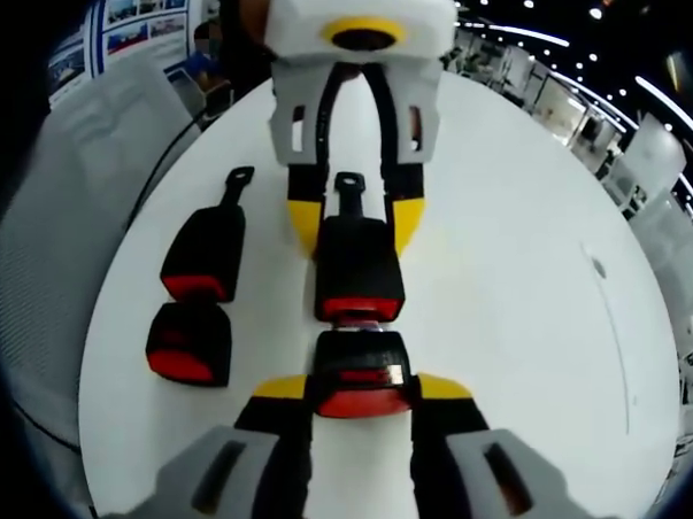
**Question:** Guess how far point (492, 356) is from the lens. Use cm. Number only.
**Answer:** 14.1

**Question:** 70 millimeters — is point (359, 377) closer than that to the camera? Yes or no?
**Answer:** no

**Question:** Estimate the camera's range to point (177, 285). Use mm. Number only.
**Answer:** 127

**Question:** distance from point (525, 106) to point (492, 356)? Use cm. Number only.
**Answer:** 577.9

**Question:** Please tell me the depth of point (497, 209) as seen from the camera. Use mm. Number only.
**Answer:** 240

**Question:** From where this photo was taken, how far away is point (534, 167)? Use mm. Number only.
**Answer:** 359

